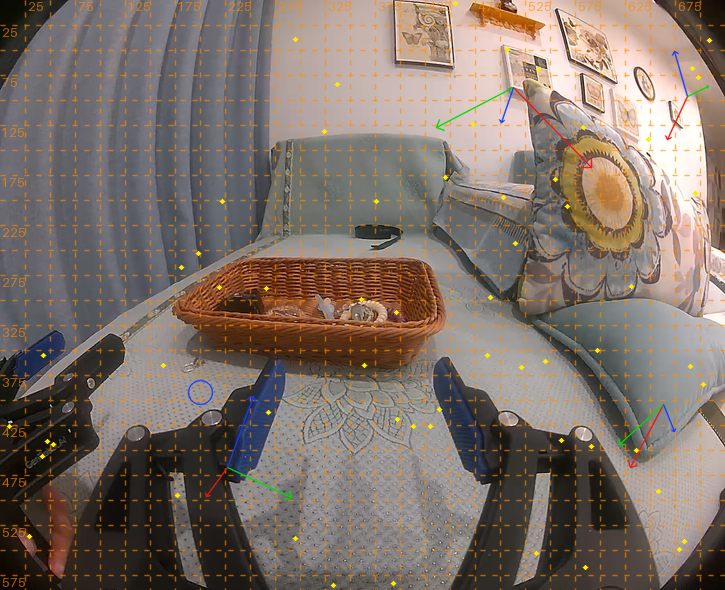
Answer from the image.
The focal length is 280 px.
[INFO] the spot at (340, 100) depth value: 1.130m
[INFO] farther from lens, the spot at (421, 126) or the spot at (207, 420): the spot at (421, 126)
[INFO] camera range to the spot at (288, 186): 1.132m
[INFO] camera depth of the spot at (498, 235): 0.535m
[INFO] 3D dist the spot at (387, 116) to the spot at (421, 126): 0.169m
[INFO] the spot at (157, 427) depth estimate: 0.175m
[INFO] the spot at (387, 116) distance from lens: 1.145m
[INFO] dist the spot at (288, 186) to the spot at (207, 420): 1.212m
